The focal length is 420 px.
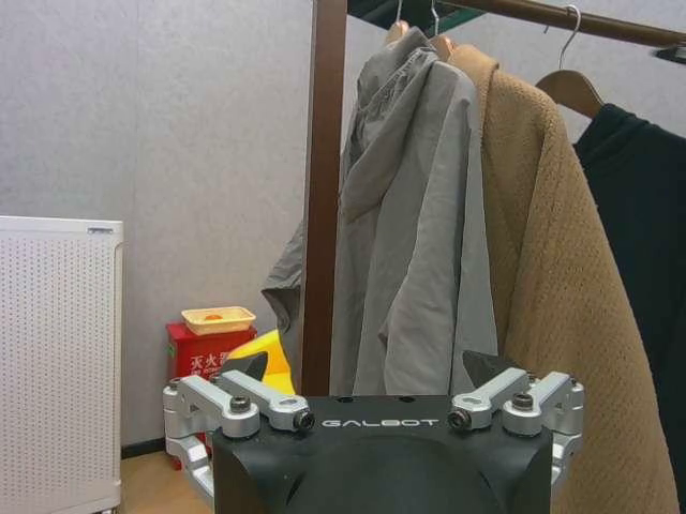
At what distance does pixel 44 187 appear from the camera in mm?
1545

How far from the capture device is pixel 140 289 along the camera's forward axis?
1.783 metres

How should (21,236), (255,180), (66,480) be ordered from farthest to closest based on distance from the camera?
1. (255,180)
2. (66,480)
3. (21,236)

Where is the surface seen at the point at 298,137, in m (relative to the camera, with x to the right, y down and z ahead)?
(-0.231, -0.622, 2.089)

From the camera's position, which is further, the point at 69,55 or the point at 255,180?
the point at 255,180

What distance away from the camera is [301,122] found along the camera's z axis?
2.078m

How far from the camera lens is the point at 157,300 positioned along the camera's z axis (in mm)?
1826

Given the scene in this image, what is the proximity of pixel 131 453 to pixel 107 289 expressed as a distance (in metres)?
0.914

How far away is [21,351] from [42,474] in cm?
43.0

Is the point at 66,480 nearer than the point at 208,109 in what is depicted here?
Yes

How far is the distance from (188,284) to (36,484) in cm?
87.2

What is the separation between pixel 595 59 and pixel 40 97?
6.495 feet

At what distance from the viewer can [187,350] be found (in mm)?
1772

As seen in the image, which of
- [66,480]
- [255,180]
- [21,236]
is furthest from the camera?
[255,180]

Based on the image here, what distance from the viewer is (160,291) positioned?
1829 mm

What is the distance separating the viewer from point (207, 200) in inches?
74.05

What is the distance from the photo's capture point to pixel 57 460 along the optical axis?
54.73 inches

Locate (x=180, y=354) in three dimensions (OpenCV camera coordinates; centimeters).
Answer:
(-68.6, 38.5, 175.4)

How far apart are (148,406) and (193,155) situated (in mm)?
1131

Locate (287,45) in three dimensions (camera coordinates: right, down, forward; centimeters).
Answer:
(-27.2, -103.2, 198.9)

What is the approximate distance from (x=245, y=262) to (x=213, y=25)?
1.051 metres

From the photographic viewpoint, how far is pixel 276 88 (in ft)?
6.511

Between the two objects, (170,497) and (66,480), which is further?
(170,497)
